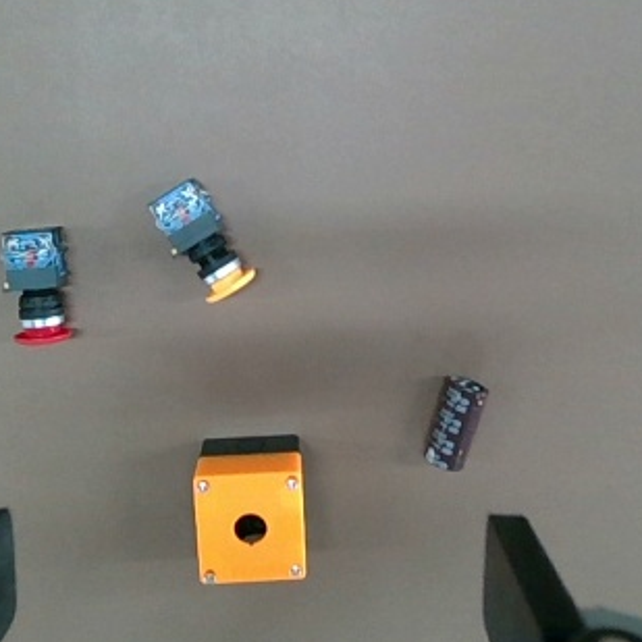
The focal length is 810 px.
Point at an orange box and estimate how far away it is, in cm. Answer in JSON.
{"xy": [248, 487], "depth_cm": 52.9}
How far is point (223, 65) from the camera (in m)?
0.539
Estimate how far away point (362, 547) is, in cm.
60.4
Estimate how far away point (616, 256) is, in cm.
57.0
